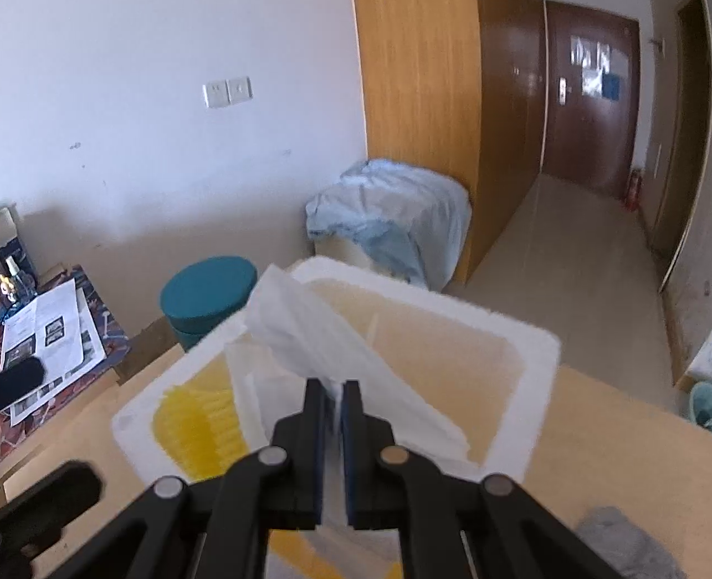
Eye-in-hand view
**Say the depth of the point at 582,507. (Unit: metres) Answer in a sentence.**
The estimated depth of the point at 582,507 from the camera is 0.199m.

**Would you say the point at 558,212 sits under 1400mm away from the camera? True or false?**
False

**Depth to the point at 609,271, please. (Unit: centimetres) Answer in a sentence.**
In camera coordinates, the point at 609,271 has a depth of 173.5cm.

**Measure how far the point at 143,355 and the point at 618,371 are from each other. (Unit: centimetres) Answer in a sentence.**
Going straight from the point at 143,355 to the point at 618,371 covers 190.4cm.

